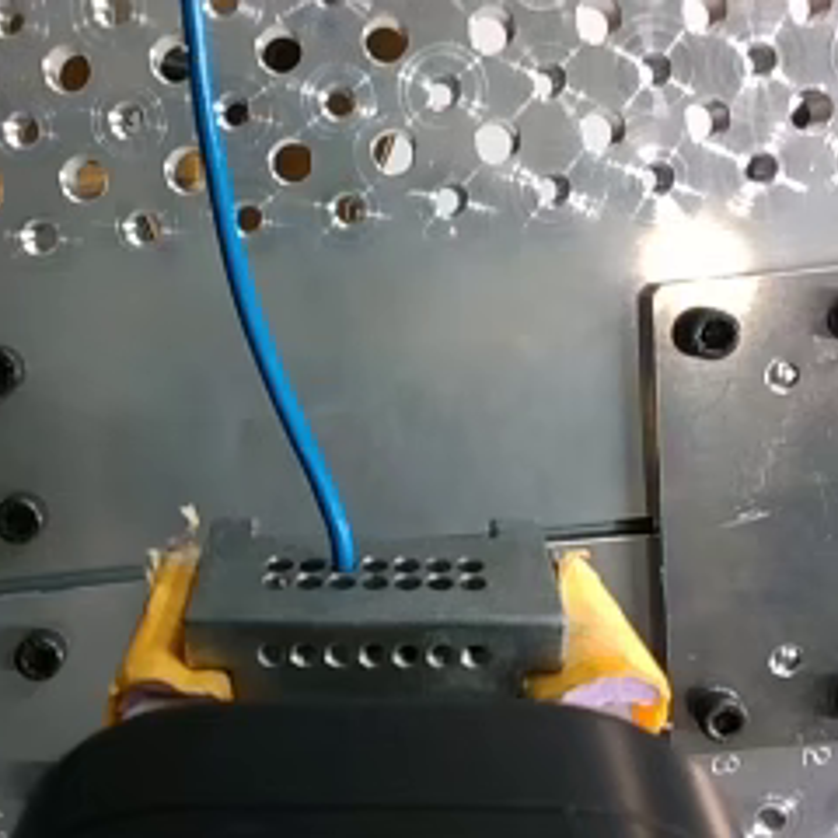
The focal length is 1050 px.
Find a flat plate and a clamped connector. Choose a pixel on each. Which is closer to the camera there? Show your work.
Flat plate: pixel (776, 501), depth ≈ 21.4 cm
Clamped connector: pixel (371, 605), depth ≈ 11.2 cm
Comparison: 11.2 < 21.4
Closer to the camera: clamped connector
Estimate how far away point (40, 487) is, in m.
0.21
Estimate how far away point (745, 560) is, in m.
0.22
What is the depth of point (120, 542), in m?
0.22
